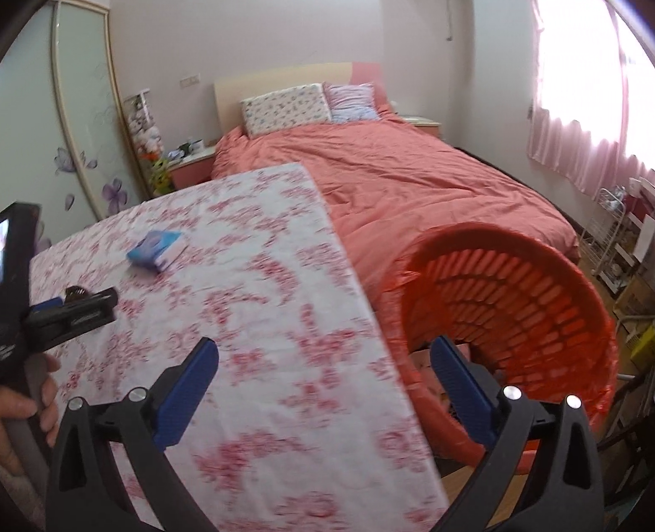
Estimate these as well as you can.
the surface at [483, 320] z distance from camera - 14 in
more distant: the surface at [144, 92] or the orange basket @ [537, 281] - The surface at [144, 92]
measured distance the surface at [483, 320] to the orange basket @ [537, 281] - 5 in
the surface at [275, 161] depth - 49 in
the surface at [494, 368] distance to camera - 14 in
